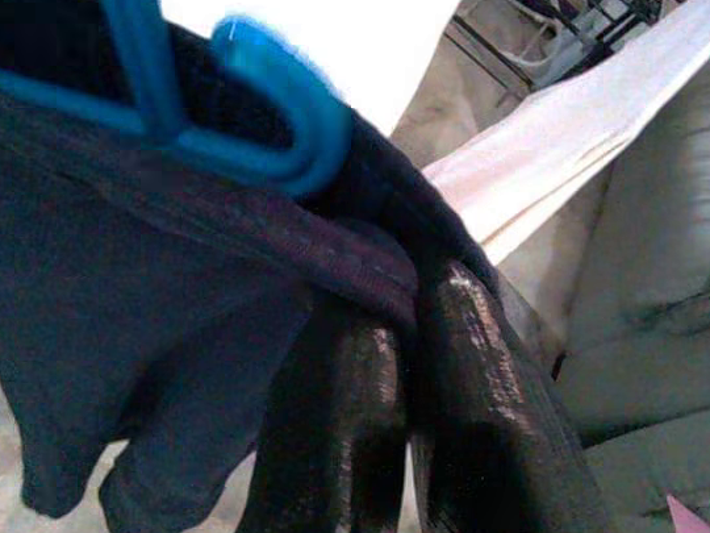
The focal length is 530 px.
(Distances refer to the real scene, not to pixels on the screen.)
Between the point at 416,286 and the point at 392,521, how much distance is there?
0.098 feet

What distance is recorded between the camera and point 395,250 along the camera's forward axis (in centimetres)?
8.0

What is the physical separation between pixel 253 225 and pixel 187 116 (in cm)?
2.9

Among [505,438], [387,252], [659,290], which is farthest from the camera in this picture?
[659,290]

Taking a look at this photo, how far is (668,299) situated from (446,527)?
3.300 feet

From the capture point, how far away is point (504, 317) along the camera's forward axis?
2.82 inches

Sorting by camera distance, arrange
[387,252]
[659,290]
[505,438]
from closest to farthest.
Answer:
[505,438] → [387,252] → [659,290]

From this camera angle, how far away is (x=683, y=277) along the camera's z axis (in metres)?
0.91

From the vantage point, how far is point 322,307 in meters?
0.07

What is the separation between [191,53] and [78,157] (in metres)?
0.02

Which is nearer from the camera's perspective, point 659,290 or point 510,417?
point 510,417

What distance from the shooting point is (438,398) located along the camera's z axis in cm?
6.3

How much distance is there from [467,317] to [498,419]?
1.4 cm

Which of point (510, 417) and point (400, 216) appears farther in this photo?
point (400, 216)

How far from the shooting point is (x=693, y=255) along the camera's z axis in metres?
0.92

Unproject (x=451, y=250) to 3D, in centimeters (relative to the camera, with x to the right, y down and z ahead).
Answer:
(1.5, -0.2, 8.3)

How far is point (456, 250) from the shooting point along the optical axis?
0.08 m

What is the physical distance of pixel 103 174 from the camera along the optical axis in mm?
78

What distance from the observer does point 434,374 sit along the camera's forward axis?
0.07m

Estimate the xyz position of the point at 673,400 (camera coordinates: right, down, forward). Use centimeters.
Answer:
(49.7, 20.9, 83.6)

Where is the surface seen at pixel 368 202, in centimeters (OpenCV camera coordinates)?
(0.2, -1.0, 8.7)

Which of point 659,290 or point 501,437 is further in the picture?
point 659,290

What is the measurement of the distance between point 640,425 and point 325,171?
94.7 cm
